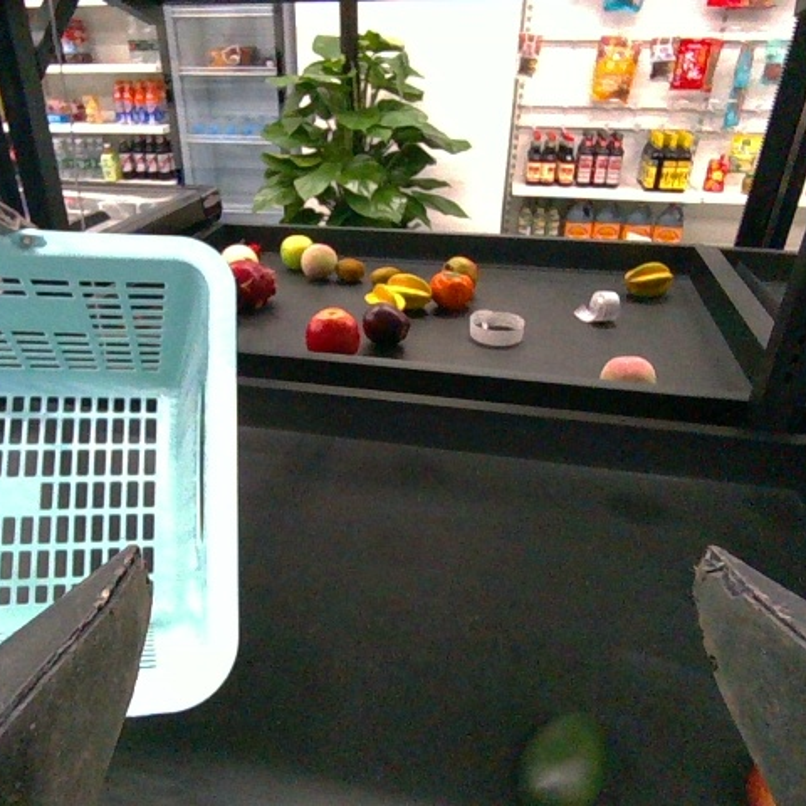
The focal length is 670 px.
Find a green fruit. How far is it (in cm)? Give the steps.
Pixel: (561, 764)
Edges: (521, 759), (605, 759)
Span in pixels = 605 - 521 = 84 px
Real span ≈ 6.0 cm
Depth = focal length · real span / span in pixels = 670 · 6.0 / 84 = 47.9 cm
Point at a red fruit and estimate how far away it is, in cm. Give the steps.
Pixel: (334, 328)
Edges: (306, 330), (358, 330)
Span in pixels = 358 - 306 = 52 px
Real span ≈ 8.9 cm
Depth = focal length · real span / span in pixels = 670 · 8.9 / 52 = 114.7 cm
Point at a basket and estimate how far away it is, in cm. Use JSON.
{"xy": [36, 378], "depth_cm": 52.7}
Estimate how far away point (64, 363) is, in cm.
51.3
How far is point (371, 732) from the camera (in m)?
0.55
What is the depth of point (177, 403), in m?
0.56
